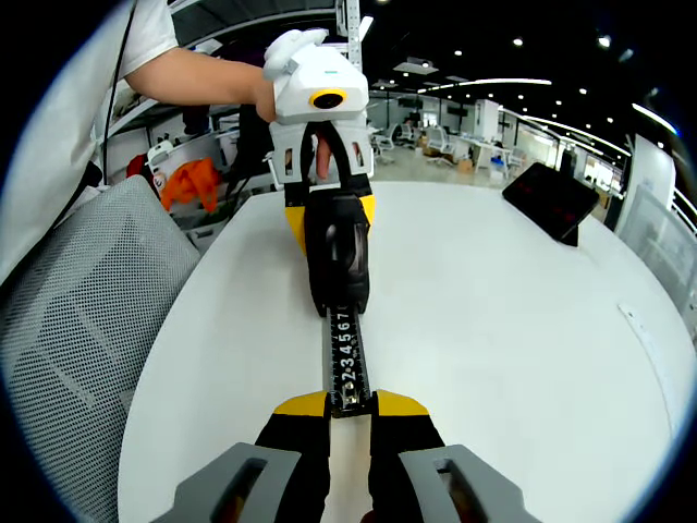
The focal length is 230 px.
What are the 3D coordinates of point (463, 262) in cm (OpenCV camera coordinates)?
(12.6, -1.6, 24.0)

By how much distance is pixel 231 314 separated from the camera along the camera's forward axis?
189mm

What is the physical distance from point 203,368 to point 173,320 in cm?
7.9

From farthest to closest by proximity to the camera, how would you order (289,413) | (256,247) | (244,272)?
(256,247) → (244,272) → (289,413)

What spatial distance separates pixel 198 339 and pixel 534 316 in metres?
0.307

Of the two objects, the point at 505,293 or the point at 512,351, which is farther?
the point at 505,293

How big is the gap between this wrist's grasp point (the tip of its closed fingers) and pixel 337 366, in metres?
0.016

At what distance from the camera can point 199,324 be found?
0.178 metres

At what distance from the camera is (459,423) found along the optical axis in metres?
0.109

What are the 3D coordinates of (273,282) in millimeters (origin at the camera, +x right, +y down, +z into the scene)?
(-79, 7, 224)

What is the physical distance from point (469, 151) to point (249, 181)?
4253mm

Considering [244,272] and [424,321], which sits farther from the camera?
[244,272]

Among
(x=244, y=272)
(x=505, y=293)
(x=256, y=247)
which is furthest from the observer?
(x=256, y=247)

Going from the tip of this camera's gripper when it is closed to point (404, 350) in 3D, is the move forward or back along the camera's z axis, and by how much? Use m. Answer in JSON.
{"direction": "forward", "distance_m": 0.032}

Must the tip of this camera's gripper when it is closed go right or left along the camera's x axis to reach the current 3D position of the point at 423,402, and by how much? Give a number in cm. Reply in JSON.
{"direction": "right", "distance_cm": 4.0}

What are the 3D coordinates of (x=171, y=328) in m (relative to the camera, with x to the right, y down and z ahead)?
(-0.177, 0.052, 0.171)

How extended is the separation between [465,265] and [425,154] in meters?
4.777

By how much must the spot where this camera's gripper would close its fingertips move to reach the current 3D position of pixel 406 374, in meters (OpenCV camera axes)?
(0.032, 0.004, 0.016)

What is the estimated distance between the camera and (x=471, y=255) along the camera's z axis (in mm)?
251

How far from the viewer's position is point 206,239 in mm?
1235

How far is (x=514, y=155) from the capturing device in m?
3.548

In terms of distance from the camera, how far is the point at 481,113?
3.531 m

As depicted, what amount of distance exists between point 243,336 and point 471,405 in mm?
177

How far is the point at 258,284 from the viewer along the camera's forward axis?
8.75 inches

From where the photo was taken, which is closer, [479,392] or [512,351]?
[479,392]

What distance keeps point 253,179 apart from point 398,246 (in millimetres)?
921

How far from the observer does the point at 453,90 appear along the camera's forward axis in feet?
12.195
